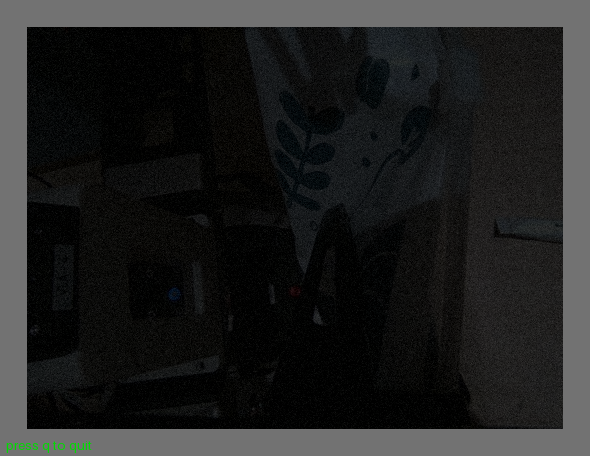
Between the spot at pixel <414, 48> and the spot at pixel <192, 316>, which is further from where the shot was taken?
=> the spot at pixel <192, 316>
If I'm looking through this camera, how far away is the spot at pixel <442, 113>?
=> approx. 0.074 meters
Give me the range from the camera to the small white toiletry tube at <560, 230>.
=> approx. 0.210 meters
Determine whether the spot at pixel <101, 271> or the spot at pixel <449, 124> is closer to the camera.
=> the spot at pixel <449, 124>
